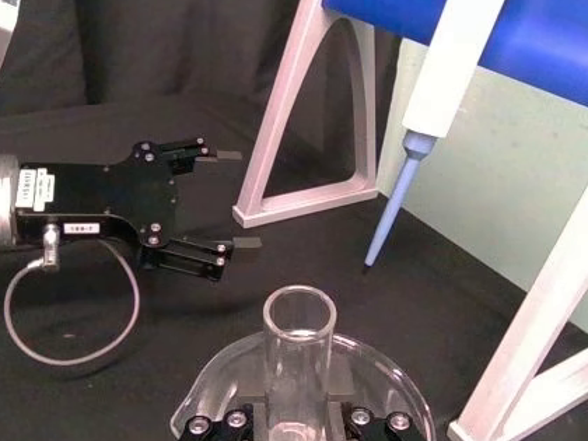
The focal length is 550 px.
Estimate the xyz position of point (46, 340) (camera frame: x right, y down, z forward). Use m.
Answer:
(-0.173, 0.084, 0.375)

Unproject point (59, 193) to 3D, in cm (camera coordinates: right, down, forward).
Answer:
(-14.1, -1.6, 32.2)

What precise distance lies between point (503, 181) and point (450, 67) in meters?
0.545

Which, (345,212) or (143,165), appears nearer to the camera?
(143,165)

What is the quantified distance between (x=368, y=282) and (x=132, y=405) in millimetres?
222

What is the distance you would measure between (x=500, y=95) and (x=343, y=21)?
0.399 m

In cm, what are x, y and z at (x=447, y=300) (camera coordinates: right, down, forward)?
(12.6, 6.6, 46.8)

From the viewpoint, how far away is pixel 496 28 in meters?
0.322

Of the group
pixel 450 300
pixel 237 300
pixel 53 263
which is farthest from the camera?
pixel 450 300

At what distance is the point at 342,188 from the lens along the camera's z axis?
0.584 metres

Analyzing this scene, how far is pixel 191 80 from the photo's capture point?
31.53 inches

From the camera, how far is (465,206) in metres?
0.889

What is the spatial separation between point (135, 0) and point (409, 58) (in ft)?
1.393

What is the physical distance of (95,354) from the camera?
1.160ft

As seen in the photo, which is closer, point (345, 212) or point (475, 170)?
point (345, 212)

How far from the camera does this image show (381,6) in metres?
0.394

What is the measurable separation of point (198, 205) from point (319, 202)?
0.402 ft

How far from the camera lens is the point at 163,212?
33.8 cm

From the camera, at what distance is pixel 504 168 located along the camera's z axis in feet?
2.672

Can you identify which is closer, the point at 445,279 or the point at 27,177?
the point at 27,177

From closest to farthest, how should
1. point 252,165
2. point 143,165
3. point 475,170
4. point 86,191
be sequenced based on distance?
1. point 86,191
2. point 143,165
3. point 252,165
4. point 475,170

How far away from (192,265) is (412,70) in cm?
65.1

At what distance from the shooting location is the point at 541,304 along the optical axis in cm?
30.2
